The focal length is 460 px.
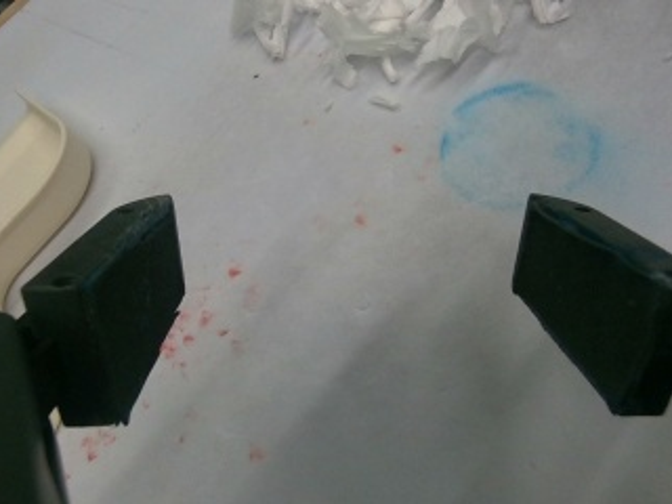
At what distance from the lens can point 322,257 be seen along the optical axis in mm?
145

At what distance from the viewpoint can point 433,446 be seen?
0.11 meters

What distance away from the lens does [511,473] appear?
101 mm

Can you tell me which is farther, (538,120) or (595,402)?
(538,120)

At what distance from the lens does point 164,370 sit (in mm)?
144

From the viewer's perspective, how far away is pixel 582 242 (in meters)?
0.08

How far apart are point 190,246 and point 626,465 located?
14.1 centimetres

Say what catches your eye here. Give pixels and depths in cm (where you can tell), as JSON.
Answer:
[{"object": "ring", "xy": [521, 141]}, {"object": "scraps", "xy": [385, 26], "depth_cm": 17.6}]

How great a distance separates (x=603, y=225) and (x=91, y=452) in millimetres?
151

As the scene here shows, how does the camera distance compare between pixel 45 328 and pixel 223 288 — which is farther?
pixel 223 288

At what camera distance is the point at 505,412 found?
108mm

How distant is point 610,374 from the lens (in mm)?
78

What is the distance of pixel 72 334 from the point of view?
6.9 centimetres

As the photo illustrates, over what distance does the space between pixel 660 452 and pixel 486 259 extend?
0.06 meters

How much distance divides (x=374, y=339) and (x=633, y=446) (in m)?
0.06

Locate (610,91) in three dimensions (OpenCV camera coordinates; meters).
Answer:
(0.083, -0.049, 0.139)

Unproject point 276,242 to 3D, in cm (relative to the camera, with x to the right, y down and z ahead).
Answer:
(-2.0, -0.3, 15.4)
